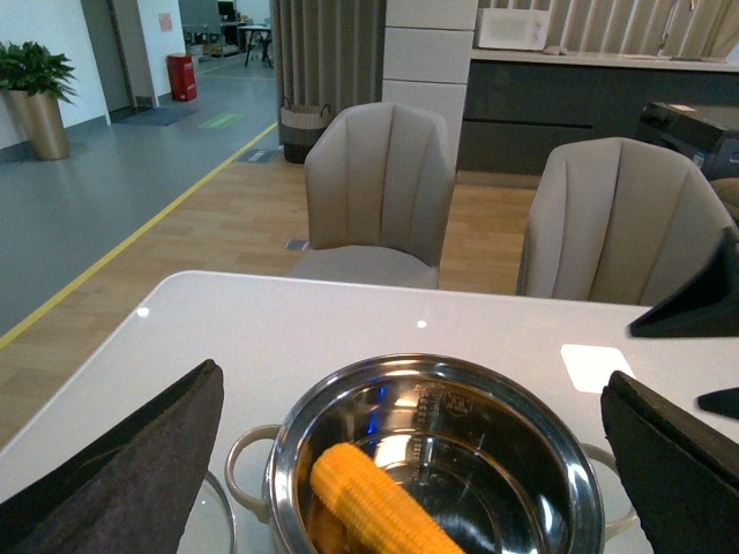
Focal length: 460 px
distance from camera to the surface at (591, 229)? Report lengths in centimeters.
115.4 centimeters
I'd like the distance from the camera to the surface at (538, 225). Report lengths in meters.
1.093 meters
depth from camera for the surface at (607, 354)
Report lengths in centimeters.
69.8 centimeters
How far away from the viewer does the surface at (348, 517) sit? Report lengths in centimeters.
34.6 centimeters
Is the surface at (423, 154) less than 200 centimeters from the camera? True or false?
true
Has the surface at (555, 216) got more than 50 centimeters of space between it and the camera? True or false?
true
